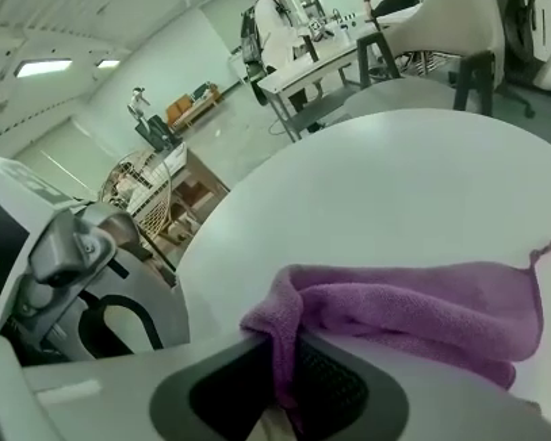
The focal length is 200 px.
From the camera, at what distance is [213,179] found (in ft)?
5.893

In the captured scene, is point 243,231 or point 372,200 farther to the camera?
point 243,231

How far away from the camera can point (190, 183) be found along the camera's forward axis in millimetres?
1582

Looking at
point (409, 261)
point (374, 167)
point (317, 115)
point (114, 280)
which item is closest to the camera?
point (114, 280)

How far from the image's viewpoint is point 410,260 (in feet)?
0.494

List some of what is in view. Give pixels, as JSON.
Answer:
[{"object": "purple cloth", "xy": [424, 314]}]

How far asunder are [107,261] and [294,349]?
0.395 ft

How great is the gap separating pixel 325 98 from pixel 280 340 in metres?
1.948

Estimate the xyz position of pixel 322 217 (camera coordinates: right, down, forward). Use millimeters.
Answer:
(52, -4, 221)

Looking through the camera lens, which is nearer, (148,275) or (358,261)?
(148,275)

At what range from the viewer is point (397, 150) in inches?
8.44

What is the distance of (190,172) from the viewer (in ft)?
4.518

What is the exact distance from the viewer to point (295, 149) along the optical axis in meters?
0.316

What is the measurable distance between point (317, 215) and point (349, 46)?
158.8 cm

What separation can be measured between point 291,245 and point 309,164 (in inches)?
4.88

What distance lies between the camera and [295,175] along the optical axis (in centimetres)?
28.2

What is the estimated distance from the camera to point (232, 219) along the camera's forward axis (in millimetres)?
303

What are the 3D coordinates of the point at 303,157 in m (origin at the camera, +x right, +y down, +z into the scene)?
(0.041, -0.093, 0.293)
